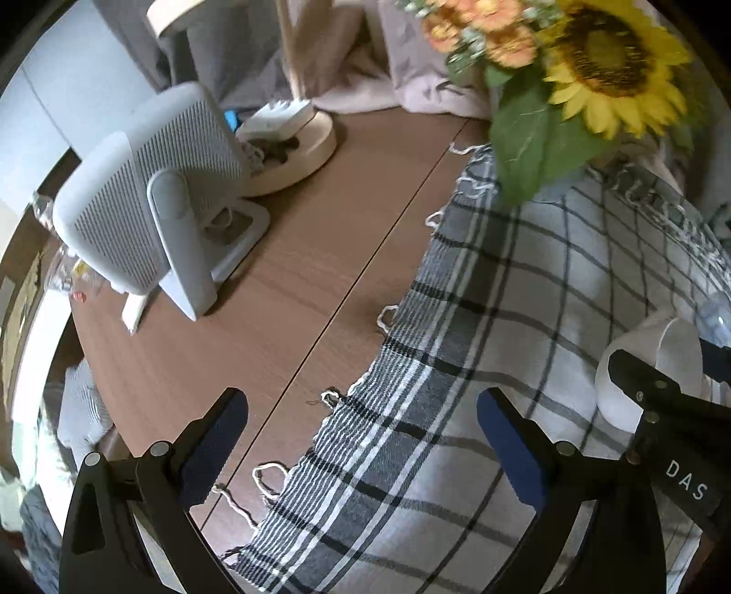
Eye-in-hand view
(1) So how far away from us is point [592, 355] in this picture?
Solution: 17.3 centimeters
(2) Please tell me the depth of the wooden table at [297, 274] as seen from the camera. Answer "null" if you can't see it.
Solution: 25.0 centimeters
(3) Does point [470, 255] lie farther from the camera than point [455, 526]? Reply YES or NO.
Solution: YES
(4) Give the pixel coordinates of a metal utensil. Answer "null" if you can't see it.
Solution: null
